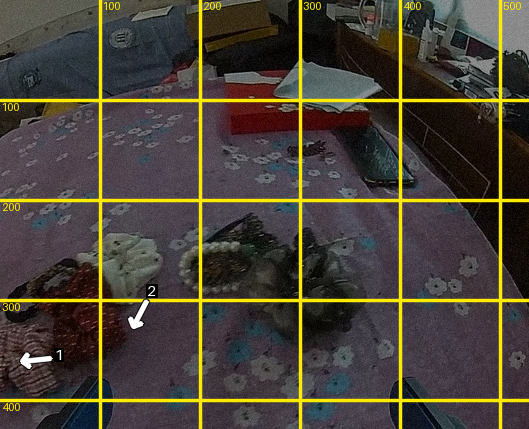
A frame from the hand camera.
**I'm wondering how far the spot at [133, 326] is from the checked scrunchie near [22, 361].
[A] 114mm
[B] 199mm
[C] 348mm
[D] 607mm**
A

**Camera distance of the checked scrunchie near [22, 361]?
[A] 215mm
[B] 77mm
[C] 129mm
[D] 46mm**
A

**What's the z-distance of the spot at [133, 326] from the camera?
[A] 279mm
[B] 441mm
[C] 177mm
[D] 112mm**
A

